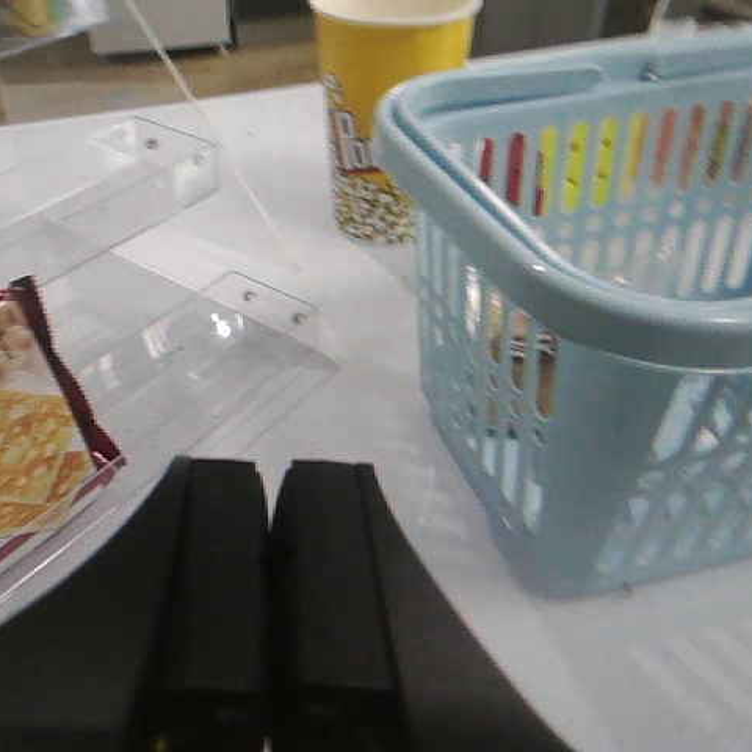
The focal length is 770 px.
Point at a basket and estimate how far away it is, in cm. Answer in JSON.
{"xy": [591, 180], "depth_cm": 45.3}
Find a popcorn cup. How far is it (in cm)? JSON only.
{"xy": [375, 43], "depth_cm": 52.0}
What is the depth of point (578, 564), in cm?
34.8
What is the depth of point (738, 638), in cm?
34.8
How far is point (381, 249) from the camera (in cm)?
62.3
